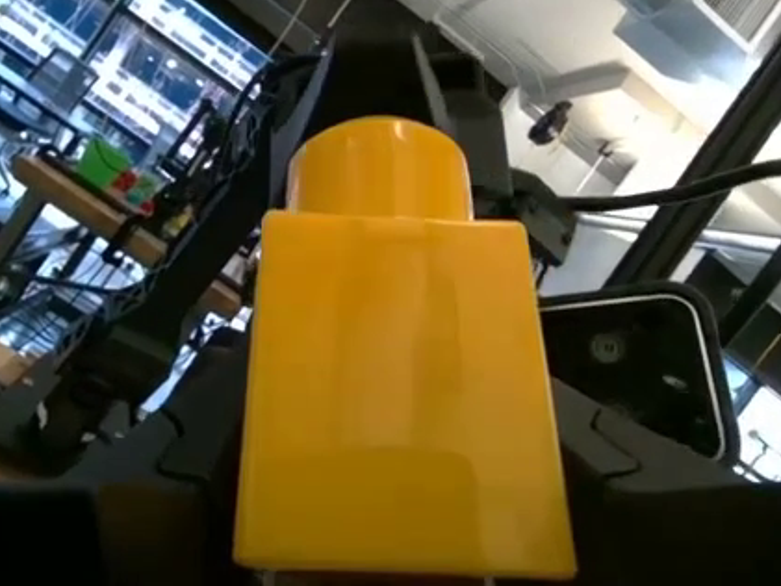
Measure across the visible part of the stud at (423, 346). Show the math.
True span ≈ 3.4 cm
Endpoints: (251, 341), (544, 351)
Apparent span = √((544 − 251)² + (351 − 341)²) = 293 px
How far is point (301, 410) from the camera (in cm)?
6.7
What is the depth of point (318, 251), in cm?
7.6
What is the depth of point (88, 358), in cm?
49.6
